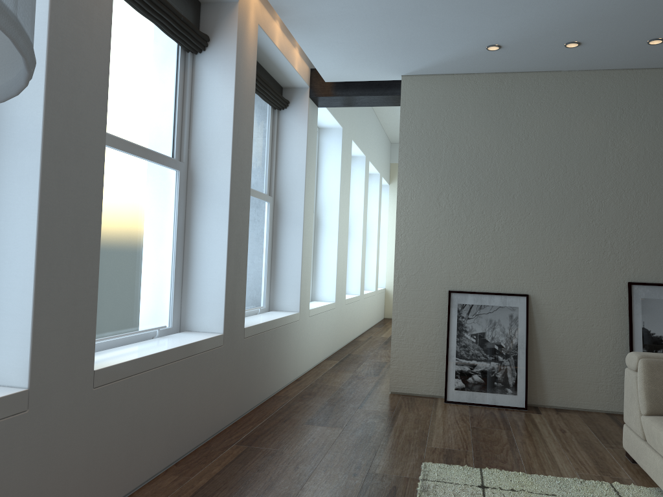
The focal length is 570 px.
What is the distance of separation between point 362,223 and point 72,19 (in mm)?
7456

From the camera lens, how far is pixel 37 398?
220 centimetres

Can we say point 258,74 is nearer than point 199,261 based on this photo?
No

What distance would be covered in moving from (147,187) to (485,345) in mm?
3202

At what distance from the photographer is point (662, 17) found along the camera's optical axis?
3.99 m

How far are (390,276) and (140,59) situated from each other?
9.86m

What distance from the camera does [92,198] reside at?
8.15 ft

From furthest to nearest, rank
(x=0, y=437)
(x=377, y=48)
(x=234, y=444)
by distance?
(x=377, y=48)
(x=234, y=444)
(x=0, y=437)

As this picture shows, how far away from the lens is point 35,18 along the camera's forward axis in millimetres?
2198

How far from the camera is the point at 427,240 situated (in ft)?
17.5

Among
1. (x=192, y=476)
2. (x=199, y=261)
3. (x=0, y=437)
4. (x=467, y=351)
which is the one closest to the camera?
(x=0, y=437)

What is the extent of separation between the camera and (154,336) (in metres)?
3.68

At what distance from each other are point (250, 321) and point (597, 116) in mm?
3512

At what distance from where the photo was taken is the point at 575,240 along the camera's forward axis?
199 inches

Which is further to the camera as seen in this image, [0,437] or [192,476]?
[192,476]

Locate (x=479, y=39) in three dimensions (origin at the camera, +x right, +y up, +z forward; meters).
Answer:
(1.16, 1.64, 4.51)

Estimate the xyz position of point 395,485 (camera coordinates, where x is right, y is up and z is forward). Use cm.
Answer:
(35, -129, 312)

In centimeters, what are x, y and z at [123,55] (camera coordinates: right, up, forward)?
(-120, 111, 331)

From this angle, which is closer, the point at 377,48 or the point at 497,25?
the point at 497,25

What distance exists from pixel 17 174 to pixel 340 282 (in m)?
5.91

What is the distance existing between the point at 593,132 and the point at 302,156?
275cm

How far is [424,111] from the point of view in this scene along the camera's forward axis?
5379mm

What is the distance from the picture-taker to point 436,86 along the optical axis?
537 cm
